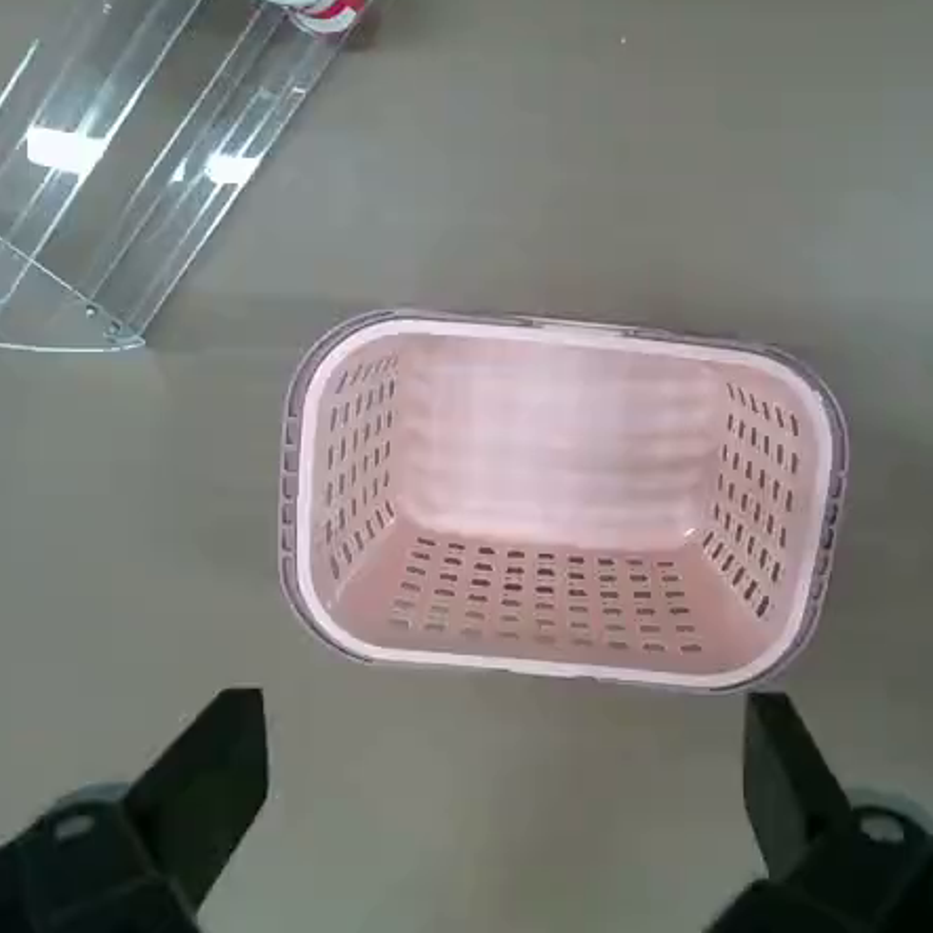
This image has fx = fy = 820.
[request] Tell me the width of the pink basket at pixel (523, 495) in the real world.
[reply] 19.7 centimeters.
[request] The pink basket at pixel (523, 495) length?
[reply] 29.6 centimeters.
